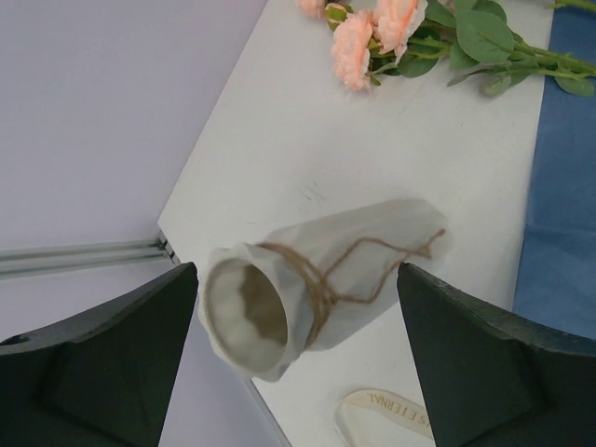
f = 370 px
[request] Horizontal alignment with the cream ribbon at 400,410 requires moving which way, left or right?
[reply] Right, no doubt.
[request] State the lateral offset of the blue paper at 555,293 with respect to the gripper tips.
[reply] 21.0 centimetres right, roughly.
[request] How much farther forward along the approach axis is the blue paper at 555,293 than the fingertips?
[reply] Close to 6.5 centimetres.
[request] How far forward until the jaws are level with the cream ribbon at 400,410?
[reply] Around 1.4 centimetres to go.
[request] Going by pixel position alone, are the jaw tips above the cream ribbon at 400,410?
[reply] Yes.
